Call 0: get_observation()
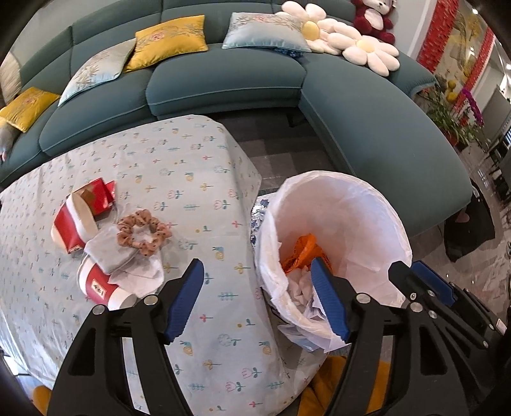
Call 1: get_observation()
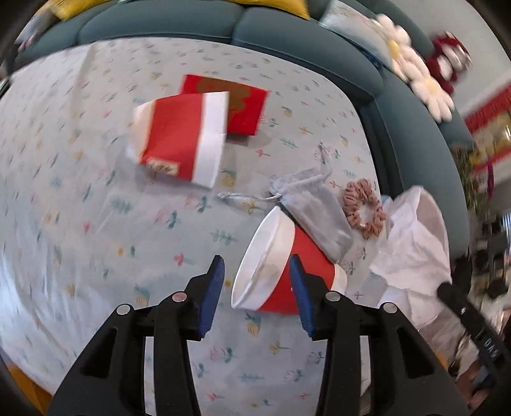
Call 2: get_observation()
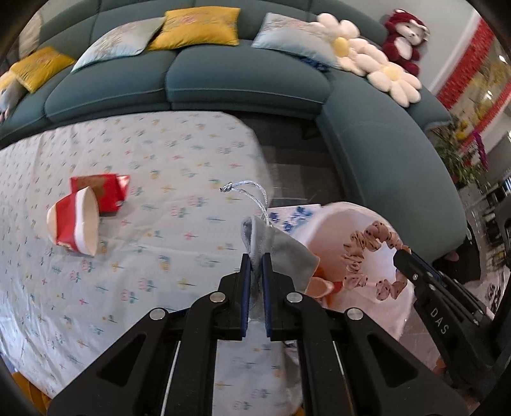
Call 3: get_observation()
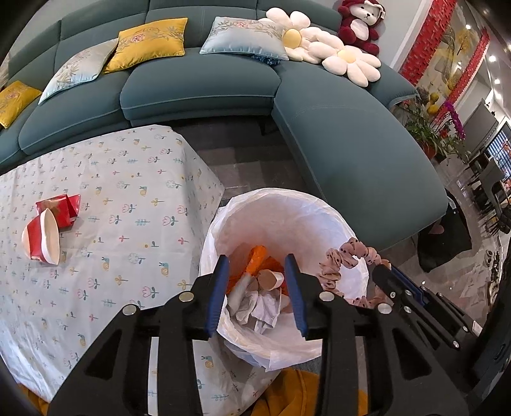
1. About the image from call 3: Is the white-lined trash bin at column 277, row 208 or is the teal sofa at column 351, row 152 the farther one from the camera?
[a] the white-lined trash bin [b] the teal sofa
[b]
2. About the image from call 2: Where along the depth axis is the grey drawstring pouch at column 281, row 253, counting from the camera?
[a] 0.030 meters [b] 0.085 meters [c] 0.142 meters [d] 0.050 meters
[c]
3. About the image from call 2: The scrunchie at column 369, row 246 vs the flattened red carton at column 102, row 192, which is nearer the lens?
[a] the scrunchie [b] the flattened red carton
[a]
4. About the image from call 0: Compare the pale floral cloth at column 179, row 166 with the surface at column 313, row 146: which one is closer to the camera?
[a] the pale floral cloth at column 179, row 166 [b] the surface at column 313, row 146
[a]
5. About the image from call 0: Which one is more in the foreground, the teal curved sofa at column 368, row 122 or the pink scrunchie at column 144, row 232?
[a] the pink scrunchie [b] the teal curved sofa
[a]
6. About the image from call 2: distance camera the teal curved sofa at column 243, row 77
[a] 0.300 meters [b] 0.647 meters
[b]
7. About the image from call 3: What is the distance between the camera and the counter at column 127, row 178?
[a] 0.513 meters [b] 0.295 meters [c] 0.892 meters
[b]
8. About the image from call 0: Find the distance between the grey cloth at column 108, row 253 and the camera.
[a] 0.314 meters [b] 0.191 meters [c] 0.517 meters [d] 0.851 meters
[b]
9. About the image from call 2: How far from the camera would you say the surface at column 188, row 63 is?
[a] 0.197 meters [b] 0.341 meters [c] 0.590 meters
[c]
